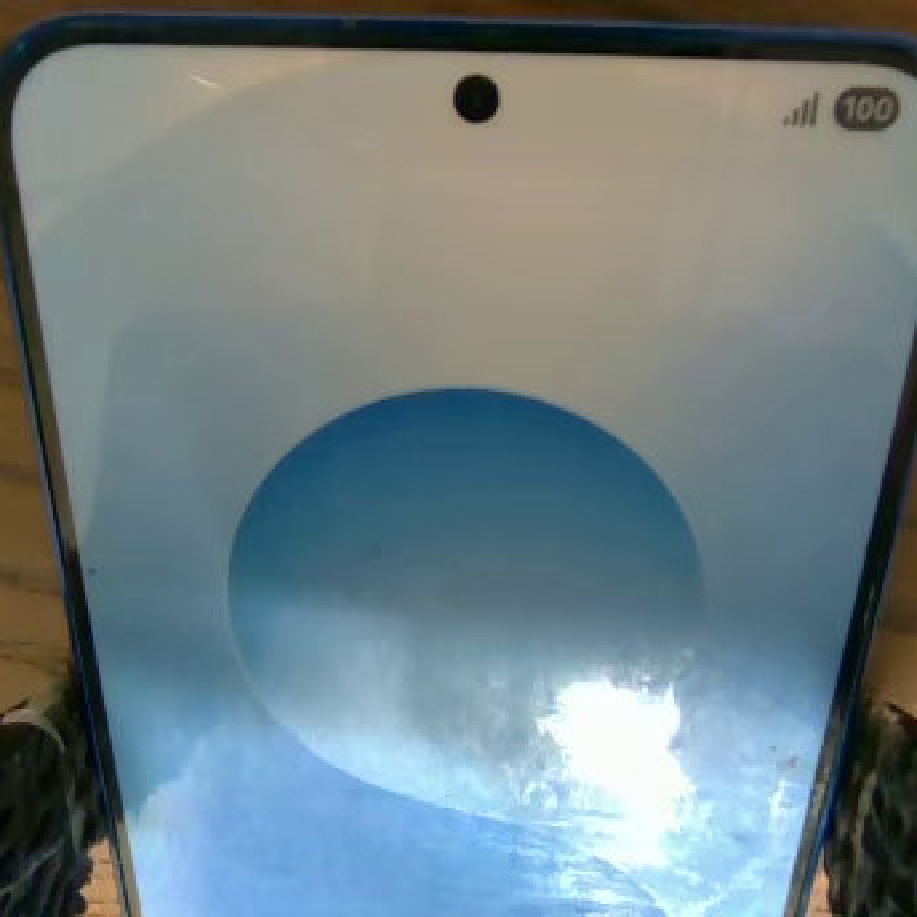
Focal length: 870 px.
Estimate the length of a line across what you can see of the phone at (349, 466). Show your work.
Real span: about 7.7 cm
Opposite edges: (43, 466), (910, 466)
Span in the image = 910 - 43 = 867 px
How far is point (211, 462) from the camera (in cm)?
7.7
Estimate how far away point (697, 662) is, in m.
0.083
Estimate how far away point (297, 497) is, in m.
0.078
